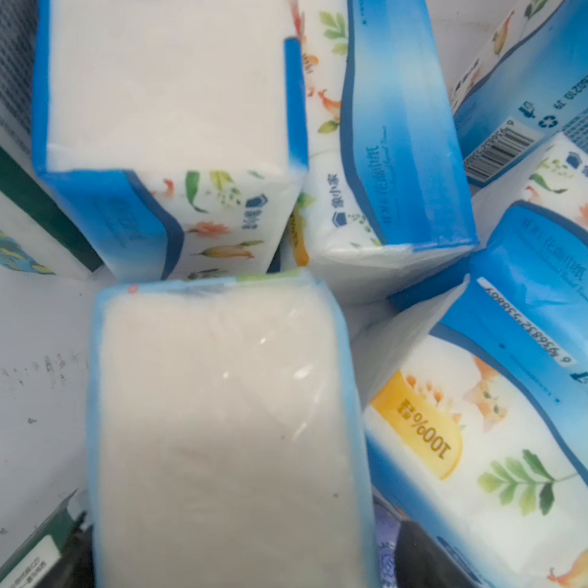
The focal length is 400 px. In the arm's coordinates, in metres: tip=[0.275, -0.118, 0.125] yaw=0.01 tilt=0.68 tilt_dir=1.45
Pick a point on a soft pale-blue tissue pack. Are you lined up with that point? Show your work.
Soft pale-blue tissue pack: pixel (220, 467)
Where the gripper would land if it went straight down: (255, 546)
Error right in the picture ≈ -0.010 m
Error up in the picture ≈ 0.020 m
Picture right, in the arm's axes = (cos(yaw), sin(yaw)) = (cos(0.01), sin(0.01)) = (1.000, 0.010)
Picture up, in the arm's axes = (-sin(yaw), cos(yaw)) = (-0.010, 1.000)
Move = error right × picture right + error up × picture up = -0.010 × (1.000, 0.010) + 0.020 × (-0.010, 1.000) = (-0.010, 0.020) m
Goal = tip + move = (0.275, -0.118) + (-0.010, 0.020) = (0.265, -0.098) m
Length of the move = √((-0.010)² + 0.020²) = 0.022 m
Lined up (within 0.02 m)? 0.022 ≥ 0.02, so no
